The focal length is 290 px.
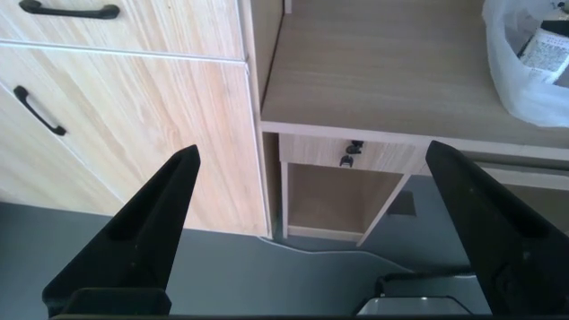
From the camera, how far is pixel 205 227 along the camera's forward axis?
3.282ft

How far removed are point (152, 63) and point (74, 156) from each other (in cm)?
41.2

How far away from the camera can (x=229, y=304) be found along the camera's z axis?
0.98 m

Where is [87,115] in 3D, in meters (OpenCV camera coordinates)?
(-0.361, -0.082, 0.548)

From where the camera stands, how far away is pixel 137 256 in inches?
3.19

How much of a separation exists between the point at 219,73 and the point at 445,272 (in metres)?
1.03

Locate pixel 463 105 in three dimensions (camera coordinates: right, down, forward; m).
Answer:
(0.311, -0.095, 0.525)

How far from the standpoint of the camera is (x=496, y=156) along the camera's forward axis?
0.56 m

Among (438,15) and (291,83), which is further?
(438,15)

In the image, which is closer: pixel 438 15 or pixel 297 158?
pixel 297 158

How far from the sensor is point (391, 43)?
62.1cm

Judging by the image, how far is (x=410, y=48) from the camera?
0.61m

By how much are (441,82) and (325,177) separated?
0.60 metres

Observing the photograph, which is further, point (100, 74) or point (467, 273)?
point (467, 273)

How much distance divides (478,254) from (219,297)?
3.403ft

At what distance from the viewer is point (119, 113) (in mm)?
533

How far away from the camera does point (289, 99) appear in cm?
52.7

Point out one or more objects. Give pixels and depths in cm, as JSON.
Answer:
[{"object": "bag wall", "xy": [523, 89], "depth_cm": 47.6}, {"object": "grey floor", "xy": [222, 267], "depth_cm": 105.0}]
